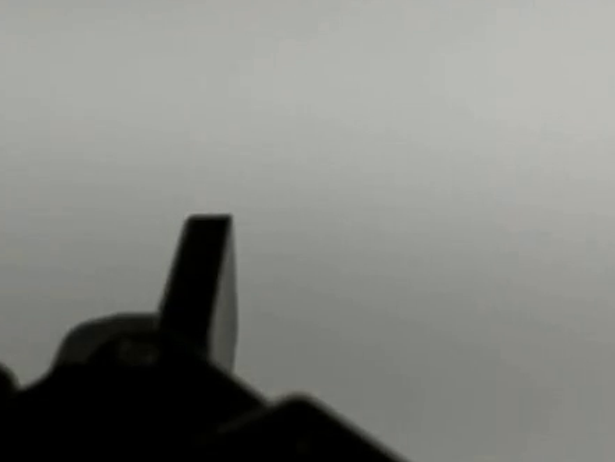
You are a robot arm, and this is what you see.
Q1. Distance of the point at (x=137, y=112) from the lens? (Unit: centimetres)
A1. I'd say 57.4cm.

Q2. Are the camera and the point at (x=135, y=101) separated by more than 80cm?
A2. no

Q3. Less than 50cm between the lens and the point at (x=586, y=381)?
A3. no

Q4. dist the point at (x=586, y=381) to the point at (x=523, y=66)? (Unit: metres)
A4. My estimate is 0.188m.

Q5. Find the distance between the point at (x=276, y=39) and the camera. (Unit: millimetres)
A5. Roughly 562mm from the viewpoint.

